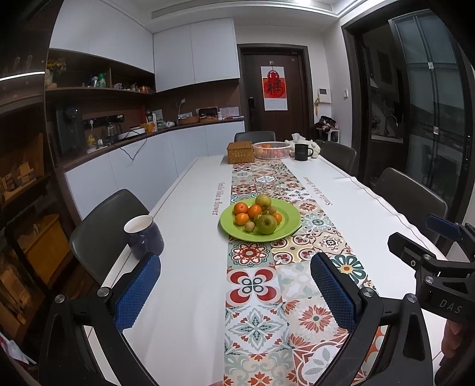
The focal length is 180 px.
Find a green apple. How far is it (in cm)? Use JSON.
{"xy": [266, 224], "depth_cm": 42.5}
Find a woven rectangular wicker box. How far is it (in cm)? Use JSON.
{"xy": [240, 152], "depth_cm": 105.2}
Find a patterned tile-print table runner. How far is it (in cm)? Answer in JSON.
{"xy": [282, 335], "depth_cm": 21.7}
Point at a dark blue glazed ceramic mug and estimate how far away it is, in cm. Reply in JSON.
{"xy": [145, 237], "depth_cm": 36.9}
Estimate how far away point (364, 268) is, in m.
0.299
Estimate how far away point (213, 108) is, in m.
2.094
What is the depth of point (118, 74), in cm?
123.2
